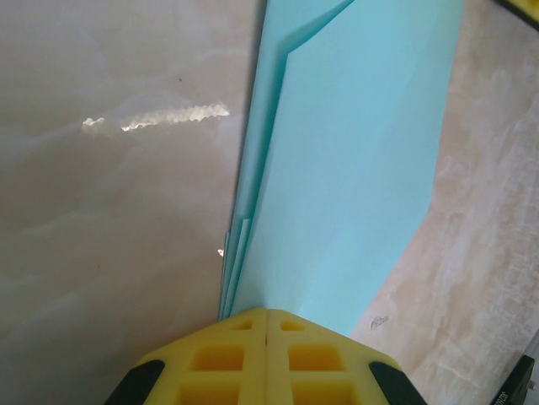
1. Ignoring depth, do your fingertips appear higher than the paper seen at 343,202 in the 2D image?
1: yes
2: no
2
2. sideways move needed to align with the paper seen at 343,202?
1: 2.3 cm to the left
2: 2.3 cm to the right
2
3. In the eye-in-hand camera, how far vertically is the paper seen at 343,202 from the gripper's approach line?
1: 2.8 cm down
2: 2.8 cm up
2
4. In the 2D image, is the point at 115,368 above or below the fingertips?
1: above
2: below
2
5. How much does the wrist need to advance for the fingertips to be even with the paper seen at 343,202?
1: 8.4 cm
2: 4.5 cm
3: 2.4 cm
3
